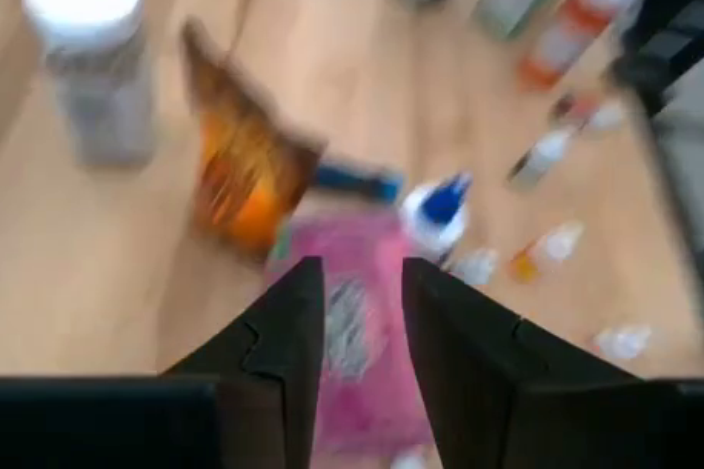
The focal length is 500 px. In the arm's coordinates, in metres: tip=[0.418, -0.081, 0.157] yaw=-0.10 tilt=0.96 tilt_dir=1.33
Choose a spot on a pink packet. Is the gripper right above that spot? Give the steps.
Pink packet: pixel (372, 422)
Where the gripper would land: (276, 418)
Error right in the image ≈ 0.016 m
Error up in the image ≈ -0.019 m
Image right, in the arm's axes = (cos(yaw), sin(yaw)) = (cos(-0.10), sin(-0.10)) = (0.995, -0.100)
Image up, in the arm's axes = (-sin(yaw), cos(yaw)) = (0.100, 0.995)
Move = error right * image right + error up * image up = 0.016 * (0.995, -0.100) + (-0.019) * (0.100, 0.995) = (0.014, -0.021) m
New position = tip + move = (0.418, -0.081) + (0.014, -0.021) = (0.432, -0.102) m
Distance to move = sqrt(0.014^2 + (-0.021)^2) = 0.025 m
Lined up (within 0.02 m)? 0.025 >= 0.02, so no
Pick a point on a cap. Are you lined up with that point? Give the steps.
Cap: pixel (441, 206)
Where the gripper would land: (276, 418)
Error right in the image ≈ 0.047 m
Error up in the image ≈ 0.060 m
Image right, in the arm's axes = (cos(yaw), sin(yaw)) = (cos(-0.10), sin(-0.10)) = (0.995, -0.100)
Image up, in the arm's axes = (-sin(yaw), cos(yaw)) = (0.100, 0.995)
Move = error right * image right + error up * image up = 0.047 * (0.995, -0.100) + 0.060 * (0.100, 0.995) = (0.053, 0.055) m
New position = tip + move = (0.418, -0.081) + (0.053, 0.055) = (0.471, -0.026) m
Distance to move = sqrt(0.053^2 + 0.055^2) = 0.076 m
Lined up (within 0.02 m)? 0.076 >= 0.02, so no
